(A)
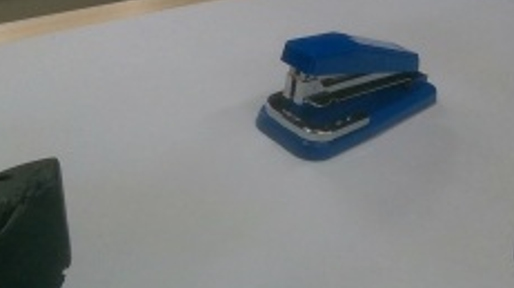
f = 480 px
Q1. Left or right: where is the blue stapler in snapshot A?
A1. right

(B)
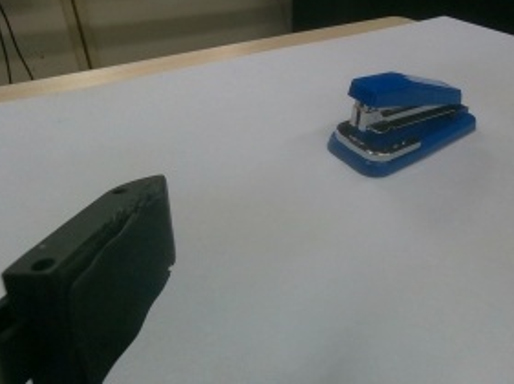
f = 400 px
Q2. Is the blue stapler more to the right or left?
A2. right

